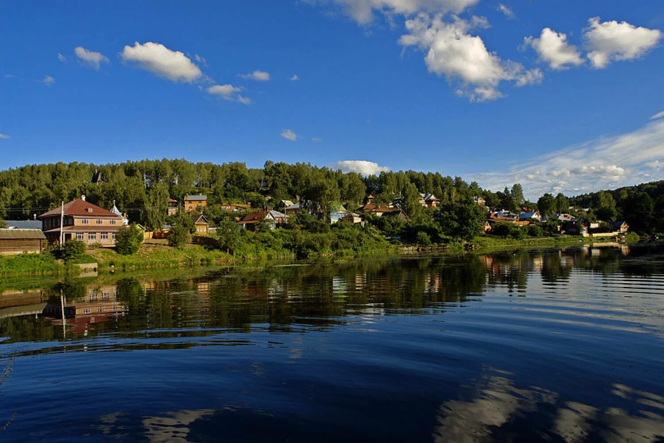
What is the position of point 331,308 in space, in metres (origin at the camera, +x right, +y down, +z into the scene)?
(-0.01, 4.08, 18.62)

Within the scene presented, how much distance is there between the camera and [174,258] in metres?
54.2

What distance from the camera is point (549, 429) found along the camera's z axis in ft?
21.8

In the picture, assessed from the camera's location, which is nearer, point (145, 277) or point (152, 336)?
point (152, 336)

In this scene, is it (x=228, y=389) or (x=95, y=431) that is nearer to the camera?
(x=95, y=431)

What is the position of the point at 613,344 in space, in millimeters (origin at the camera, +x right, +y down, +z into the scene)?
(7972, 3475, 11227)

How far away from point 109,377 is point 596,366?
1170cm

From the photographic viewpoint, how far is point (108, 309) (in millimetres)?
20000

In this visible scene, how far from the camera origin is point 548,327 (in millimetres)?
13336

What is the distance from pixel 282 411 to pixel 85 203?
68650 millimetres

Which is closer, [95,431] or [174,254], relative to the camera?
[95,431]

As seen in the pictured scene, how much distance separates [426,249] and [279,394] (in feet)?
238

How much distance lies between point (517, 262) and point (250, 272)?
1133 inches

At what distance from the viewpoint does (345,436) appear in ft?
21.3

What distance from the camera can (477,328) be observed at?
44.5ft

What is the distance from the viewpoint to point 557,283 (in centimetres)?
2495

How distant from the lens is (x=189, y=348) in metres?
12.1

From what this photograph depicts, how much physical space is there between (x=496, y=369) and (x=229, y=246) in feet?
181

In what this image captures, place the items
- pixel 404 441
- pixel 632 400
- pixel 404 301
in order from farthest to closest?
1. pixel 404 301
2. pixel 632 400
3. pixel 404 441

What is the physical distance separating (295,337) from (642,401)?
907 cm

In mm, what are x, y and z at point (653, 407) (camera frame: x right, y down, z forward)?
(5895, 3408, 7262)

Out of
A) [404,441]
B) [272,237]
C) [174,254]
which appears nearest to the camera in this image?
[404,441]

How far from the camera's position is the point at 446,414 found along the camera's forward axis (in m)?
7.21
